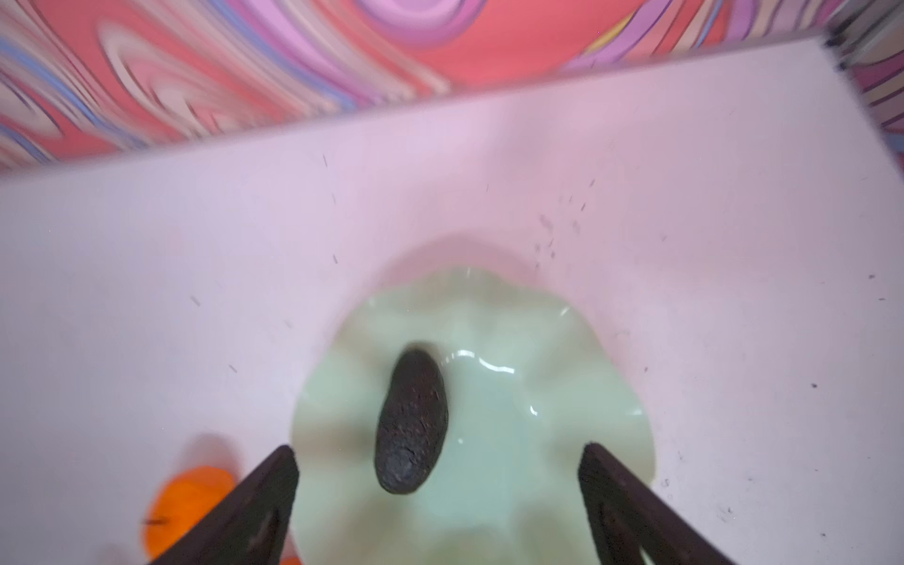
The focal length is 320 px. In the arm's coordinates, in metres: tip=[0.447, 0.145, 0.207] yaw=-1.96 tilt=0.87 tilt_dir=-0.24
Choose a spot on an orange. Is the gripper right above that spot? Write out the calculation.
Orange: pixel (196, 489)
Spot straight below the gripper: (469, 434)
Gap right in the image ≈ -0.201 m
Gap up in the image ≈ -0.034 m
Image right, in the arm's axes = (cos(yaw), sin(yaw)) = (cos(-1.96), sin(-1.96)) = (-0.379, -0.925)
Image up, in the arm's axes = (-sin(yaw), cos(yaw)) = (0.925, -0.379)
Move = gap right × image right + gap up × image up = -0.201 × (-0.379, -0.925) + (-0.034) × (0.925, -0.379) = (0.045, 0.199) m
Goal = tip + move = (0.447, 0.145) + (0.045, 0.199) = (0.492, 0.344) m
Distance to move = √(0.045² + 0.199²) = 0.204 m
Lined up (within 0.02 m)? 0.204 ≥ 0.02, so no
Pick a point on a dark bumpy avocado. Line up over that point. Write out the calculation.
Dark bumpy avocado: pixel (412, 424)
Spot straight below the gripper: (469, 434)
Gap right in the image ≈ -0.035 m
Gap up in the image ≈ 0.007 m
Image right, in the arm's axes = (cos(yaw), sin(yaw)) = (cos(-1.96), sin(-1.96)) = (-0.379, -0.925)
Image up, in the arm's axes = (-sin(yaw), cos(yaw)) = (0.925, -0.379)
Move = gap right × image right + gap up × image up = -0.035 × (-0.379, -0.925) + 0.007 × (0.925, -0.379) = (0.020, 0.030) m
Goal = tip + move = (0.447, 0.145) + (0.020, 0.030) = (0.467, 0.175) m
Distance to move = √(0.020² + 0.030²) = 0.036 m
Lined up before the move (within 0.02 m)? 0.036 ≥ 0.02, so no
